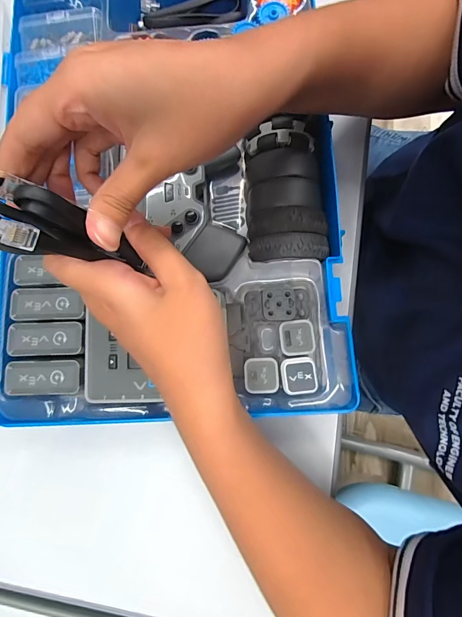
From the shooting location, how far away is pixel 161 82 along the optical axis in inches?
5.08

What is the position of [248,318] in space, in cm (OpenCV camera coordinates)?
(1.4, 0.6, 27.6)

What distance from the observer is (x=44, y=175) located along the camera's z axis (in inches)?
7.03

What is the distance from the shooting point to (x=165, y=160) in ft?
0.50

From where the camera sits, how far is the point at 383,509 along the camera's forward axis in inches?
21.93

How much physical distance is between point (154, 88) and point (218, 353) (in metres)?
0.13

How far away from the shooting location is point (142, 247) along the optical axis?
0.20 metres

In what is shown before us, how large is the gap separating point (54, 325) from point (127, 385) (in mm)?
71

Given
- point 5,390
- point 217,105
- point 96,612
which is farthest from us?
point 96,612

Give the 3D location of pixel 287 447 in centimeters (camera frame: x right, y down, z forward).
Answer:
(4.7, 11.3, 30.8)

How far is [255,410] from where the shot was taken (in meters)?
0.26

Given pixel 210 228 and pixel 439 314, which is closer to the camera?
pixel 439 314

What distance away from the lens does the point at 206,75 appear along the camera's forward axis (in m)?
0.13

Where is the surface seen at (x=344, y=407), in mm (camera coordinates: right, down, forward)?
(77, 65, 247)

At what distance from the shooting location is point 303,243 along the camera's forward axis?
253mm

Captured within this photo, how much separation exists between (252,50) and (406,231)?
0.586 feet

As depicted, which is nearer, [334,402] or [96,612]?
[334,402]

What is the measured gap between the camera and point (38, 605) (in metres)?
0.31

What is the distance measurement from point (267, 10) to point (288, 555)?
1.263 ft

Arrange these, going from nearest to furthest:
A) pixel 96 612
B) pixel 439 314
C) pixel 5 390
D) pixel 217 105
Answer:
1. pixel 217 105
2. pixel 439 314
3. pixel 5 390
4. pixel 96 612

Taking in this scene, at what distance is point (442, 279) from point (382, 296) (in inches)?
3.14

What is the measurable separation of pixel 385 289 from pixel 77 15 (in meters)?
0.35

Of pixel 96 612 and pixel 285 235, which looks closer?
pixel 285 235
